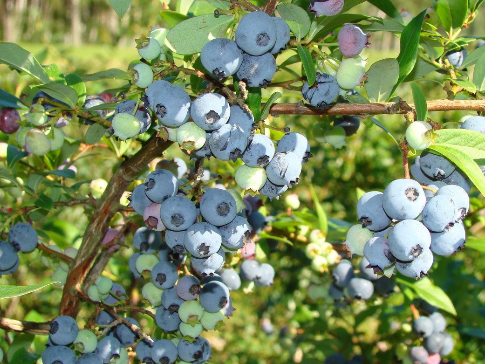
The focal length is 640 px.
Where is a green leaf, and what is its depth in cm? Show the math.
Pixel: (409, 47)
Opposite edges: (390, 97), (423, 10)
Apparent span = sqrt((423 - 390)^2 + (97 - 10)^2) = 93 px
Physical span: about 3.2 cm
Depth = focal length * physical span / apparent span = 640 * 3.2 / 93 = 22.0 cm
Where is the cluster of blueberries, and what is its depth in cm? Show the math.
Pixel: (408, 226)
Opposite edges: (346, 247), (469, 205)
Apparent span = sqrt((469 - 346)^2 + (247 - 205)^2) = 130 px
Physical span: about 4.1 cm
Depth = focal length * physical span / apparent span = 640 * 4.1 / 130 = 20.2 cm
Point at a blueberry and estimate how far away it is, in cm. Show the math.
Pixel: (168, 103)
Opposite edges: (152, 82), (185, 122)
Apparent span = sqrt((185 - 152)^2 + (122 - 82)^2) = 52 px
Physical span: about 1.7 cm
Depth = focal length * physical span / apparent span = 640 * 1.7 / 52 = 20.9 cm
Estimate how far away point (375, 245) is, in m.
0.207
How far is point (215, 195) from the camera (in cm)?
21.4
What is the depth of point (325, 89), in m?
0.224
